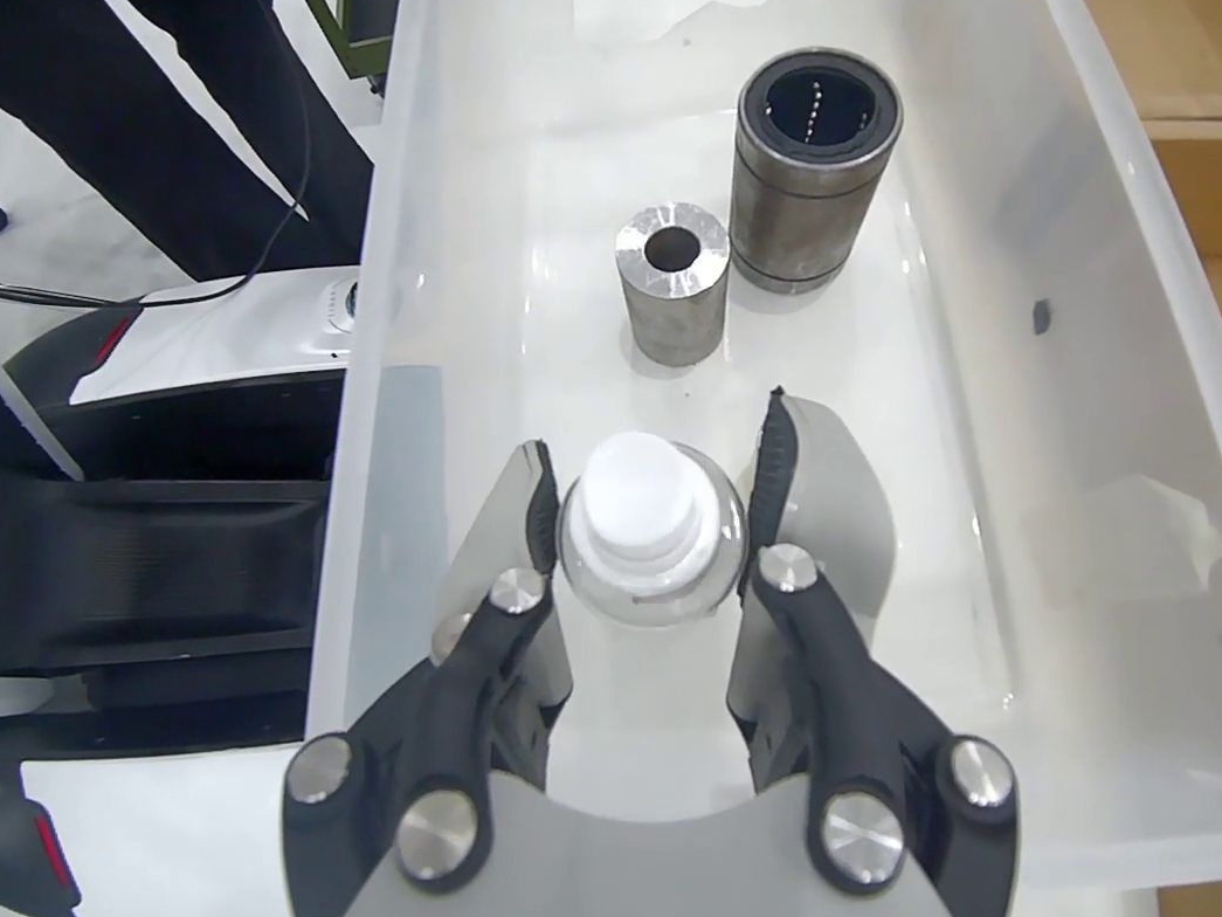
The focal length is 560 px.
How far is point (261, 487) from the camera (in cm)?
55.5
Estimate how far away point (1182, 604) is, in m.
0.120
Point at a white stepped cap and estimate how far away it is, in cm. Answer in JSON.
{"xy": [647, 524], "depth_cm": 9.3}
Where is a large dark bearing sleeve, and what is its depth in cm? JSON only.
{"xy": [814, 172], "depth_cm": 16.6}
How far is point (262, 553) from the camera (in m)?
0.523
